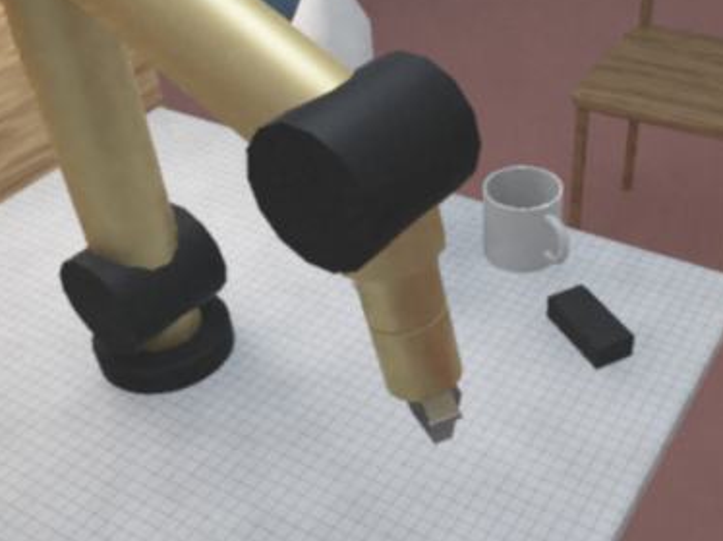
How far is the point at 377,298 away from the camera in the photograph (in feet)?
2.118

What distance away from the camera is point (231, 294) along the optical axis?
1059 mm

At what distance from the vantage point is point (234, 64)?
61.0cm

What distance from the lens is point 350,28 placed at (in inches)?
39.95

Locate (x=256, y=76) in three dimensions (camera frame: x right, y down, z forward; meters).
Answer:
(-0.066, -0.123, 0.605)

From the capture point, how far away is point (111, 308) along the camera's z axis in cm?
88.2

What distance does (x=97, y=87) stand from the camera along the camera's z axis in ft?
2.537

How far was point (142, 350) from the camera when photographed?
37.13 inches

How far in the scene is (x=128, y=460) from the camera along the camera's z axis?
0.875 meters

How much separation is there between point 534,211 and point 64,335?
525 mm

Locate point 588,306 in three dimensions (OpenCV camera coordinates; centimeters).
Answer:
(23.6, 3.7, 94.1)

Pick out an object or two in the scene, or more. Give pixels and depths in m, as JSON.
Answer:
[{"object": "mug", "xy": [524, 228], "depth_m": 1.003}, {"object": "box", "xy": [590, 327], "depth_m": 0.915}]

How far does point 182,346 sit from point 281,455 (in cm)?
16.2

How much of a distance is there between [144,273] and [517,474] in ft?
1.280
